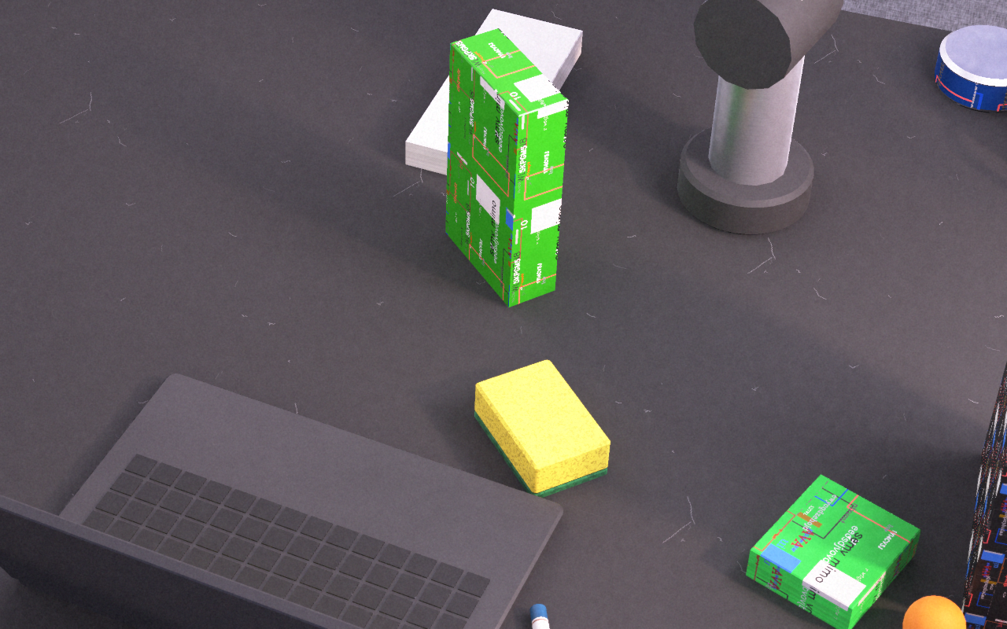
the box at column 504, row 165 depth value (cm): 154
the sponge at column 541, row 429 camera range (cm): 147
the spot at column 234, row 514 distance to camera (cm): 144
